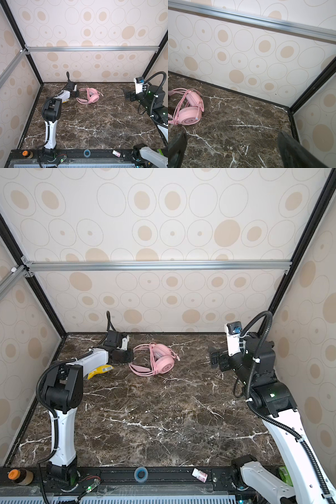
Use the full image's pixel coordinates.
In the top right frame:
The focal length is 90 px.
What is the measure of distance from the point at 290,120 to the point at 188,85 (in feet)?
2.280

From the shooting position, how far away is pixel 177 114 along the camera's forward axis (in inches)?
13.36

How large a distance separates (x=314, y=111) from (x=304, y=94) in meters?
0.100

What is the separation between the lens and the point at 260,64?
22.00 inches

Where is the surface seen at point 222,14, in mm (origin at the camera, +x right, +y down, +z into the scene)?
(-131, -286, 391)

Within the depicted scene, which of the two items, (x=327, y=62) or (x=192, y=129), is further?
(x=327, y=62)

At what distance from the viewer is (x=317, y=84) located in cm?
57.4

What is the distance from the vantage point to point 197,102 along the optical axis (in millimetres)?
400

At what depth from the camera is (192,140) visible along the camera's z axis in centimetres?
37.7

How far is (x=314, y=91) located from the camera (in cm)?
59.1

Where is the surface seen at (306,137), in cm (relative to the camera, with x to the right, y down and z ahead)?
(27.8, 26.6, 57.2)

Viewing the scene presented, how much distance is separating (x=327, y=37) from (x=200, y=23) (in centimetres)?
57.1

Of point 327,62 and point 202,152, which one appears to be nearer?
point 202,152

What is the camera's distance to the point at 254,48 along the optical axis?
508mm

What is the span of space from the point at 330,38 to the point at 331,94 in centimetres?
23.0

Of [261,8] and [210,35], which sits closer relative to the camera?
[261,8]

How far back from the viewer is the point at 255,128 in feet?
1.687

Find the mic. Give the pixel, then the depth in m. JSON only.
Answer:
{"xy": [197, 117], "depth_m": 0.369}
